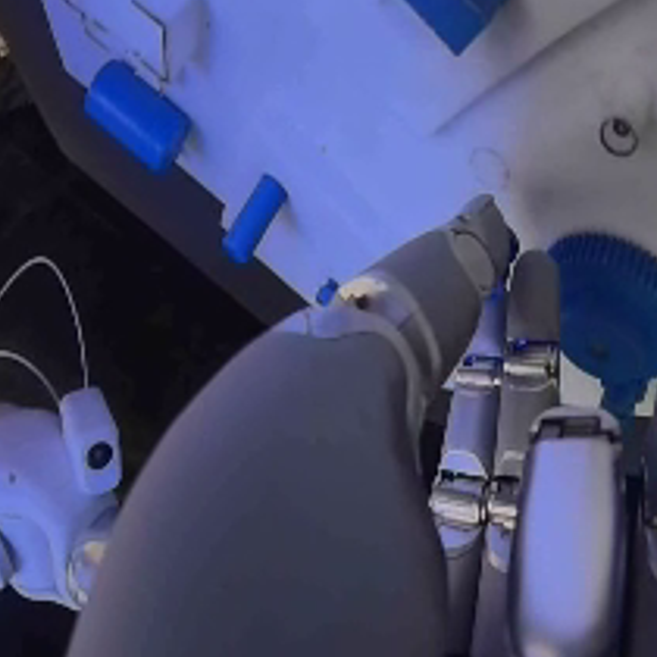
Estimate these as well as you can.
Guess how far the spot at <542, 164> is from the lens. Looking through the camera, the spot at <542, 164> is about 11.9 cm away.
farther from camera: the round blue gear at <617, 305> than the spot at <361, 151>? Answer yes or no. no
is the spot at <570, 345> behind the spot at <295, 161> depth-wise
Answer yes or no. no
